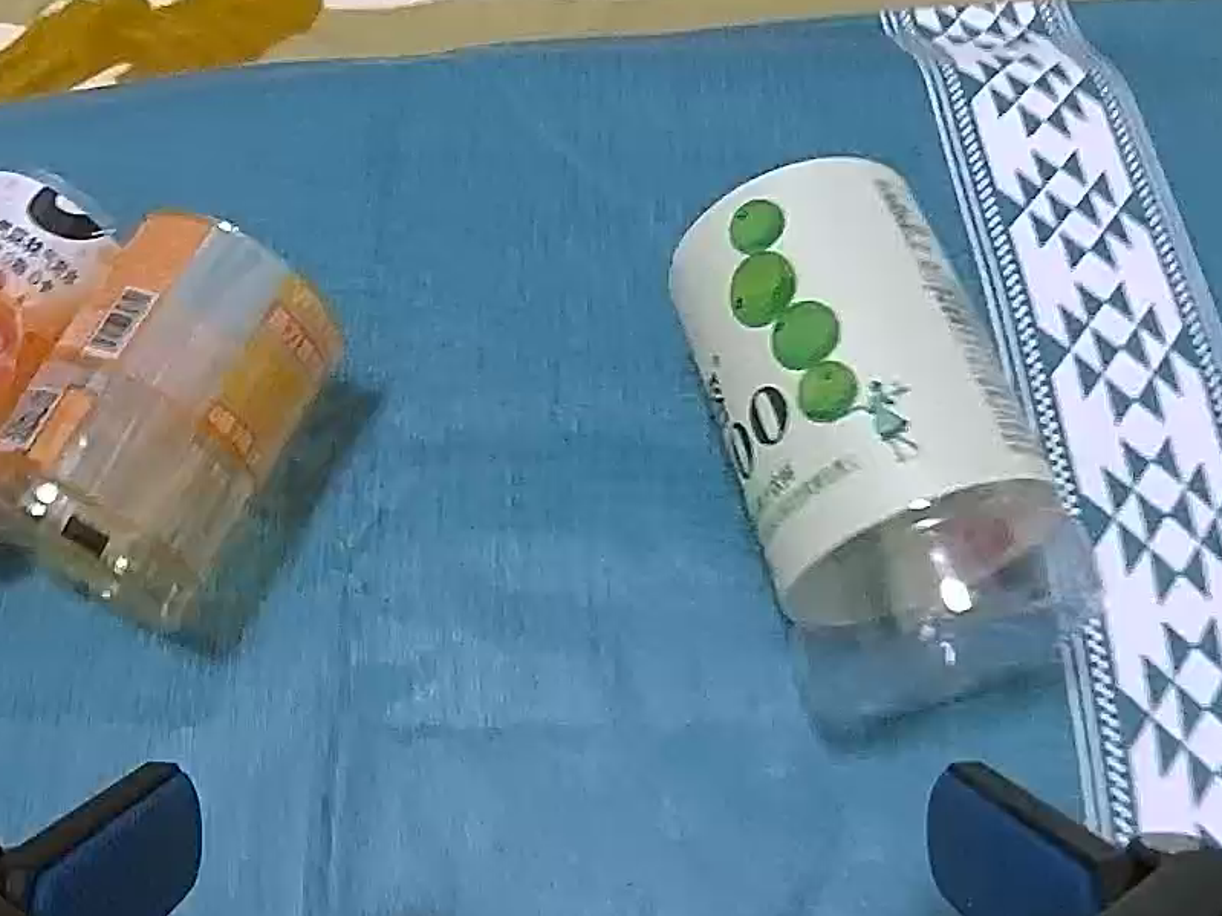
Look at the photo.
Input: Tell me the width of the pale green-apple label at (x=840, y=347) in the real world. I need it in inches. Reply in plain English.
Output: To grasp the pale green-apple label at (x=840, y=347), the gripper must open about 2.3 in.
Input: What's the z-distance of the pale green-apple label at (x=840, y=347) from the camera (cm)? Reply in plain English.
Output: The pale green-apple label at (x=840, y=347) sits 21.4 cm from the camera.
